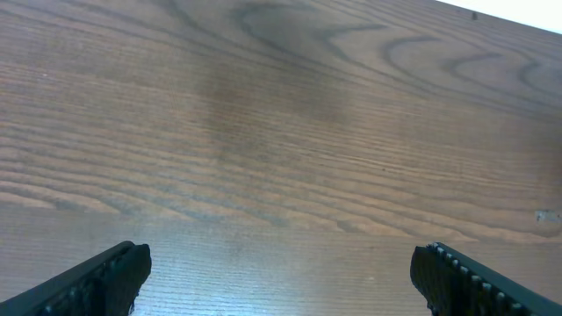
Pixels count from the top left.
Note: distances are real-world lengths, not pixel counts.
point (37, 111) / point (451, 218) distance: 50.9 centimeters.
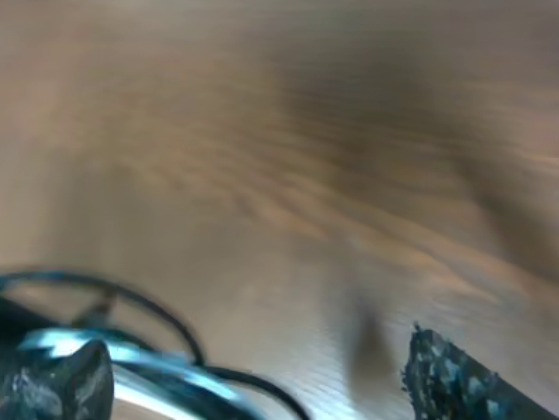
point (144, 168) / point (387, 169) distance: 25.2 centimeters.
